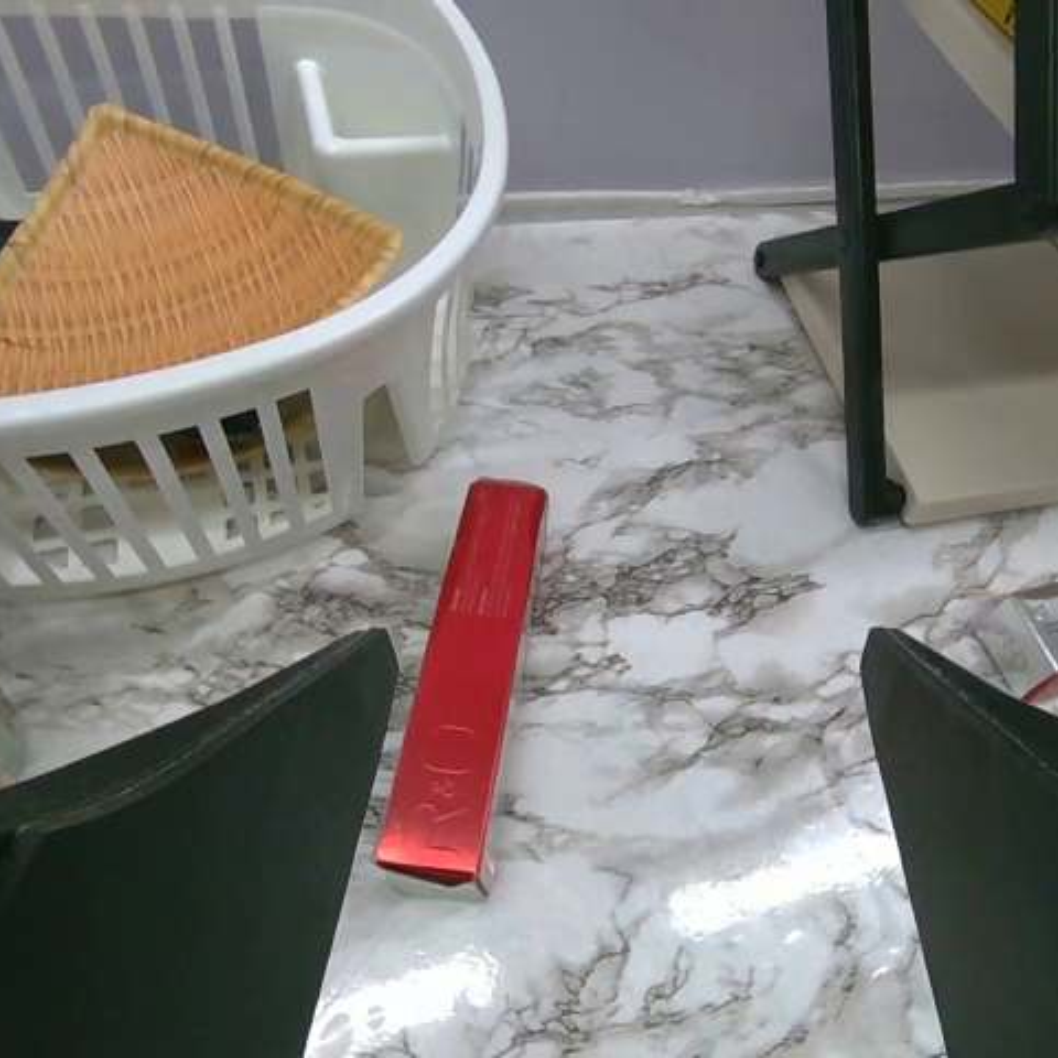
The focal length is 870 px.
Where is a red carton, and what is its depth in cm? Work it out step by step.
Location: (433, 849)
Endpoints: (420, 681), (512, 695)
Apparent size = √((512 - 420)² + (695 - 681)²) = 93 px
Real size ≈ 3.9 cm
Depth = focal length × real size / apparent size = 870 × 3.9 / 93 = 36.5 cm
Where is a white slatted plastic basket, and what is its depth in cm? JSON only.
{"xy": [369, 98], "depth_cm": 51.0}
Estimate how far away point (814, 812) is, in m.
0.41
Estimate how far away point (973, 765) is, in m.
0.10
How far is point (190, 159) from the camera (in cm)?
47.2
